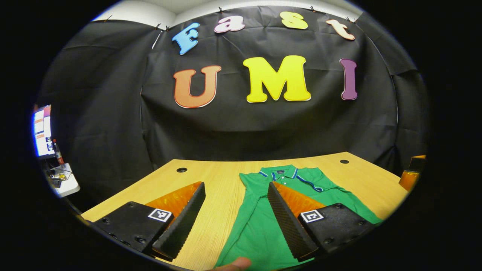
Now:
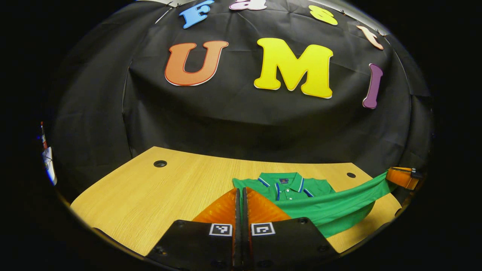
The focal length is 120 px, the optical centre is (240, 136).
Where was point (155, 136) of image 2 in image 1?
[172, 151]
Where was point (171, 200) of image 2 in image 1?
hidden
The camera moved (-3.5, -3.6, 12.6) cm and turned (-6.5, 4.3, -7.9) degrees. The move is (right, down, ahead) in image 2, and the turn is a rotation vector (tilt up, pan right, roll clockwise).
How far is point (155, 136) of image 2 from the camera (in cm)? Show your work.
In image 1: (172, 151)
Lens distortion: too large to triangulate
Estimated depth ≈ 51.0 cm
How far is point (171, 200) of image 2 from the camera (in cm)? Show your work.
In image 1: hidden, so can't triangulate
Estimated depth ≈ 24.4 cm
